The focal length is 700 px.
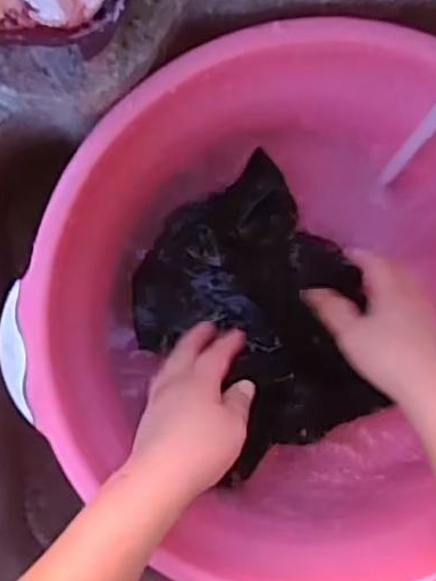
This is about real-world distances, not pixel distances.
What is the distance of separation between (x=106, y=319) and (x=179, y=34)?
9.59 inches

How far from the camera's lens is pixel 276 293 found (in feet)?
2.064

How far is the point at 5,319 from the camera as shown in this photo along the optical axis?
512 millimetres

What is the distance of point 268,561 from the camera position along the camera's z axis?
58.7 centimetres

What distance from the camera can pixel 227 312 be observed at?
62.9cm

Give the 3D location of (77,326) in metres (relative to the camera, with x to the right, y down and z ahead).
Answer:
(-0.114, 0.031, 0.565)

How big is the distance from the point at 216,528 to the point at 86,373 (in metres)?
0.176

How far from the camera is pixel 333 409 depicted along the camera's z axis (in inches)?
25.29

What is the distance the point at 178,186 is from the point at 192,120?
3.10 inches

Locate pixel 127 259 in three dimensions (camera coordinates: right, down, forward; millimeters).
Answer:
(-83, -27, 645)

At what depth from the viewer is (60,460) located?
50.9 cm

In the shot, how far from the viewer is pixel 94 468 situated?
0.521m

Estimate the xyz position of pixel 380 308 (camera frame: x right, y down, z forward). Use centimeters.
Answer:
(12.8, 1.5, 54.5)

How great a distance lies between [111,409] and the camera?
0.589 metres

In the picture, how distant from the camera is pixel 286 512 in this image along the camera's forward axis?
607 millimetres
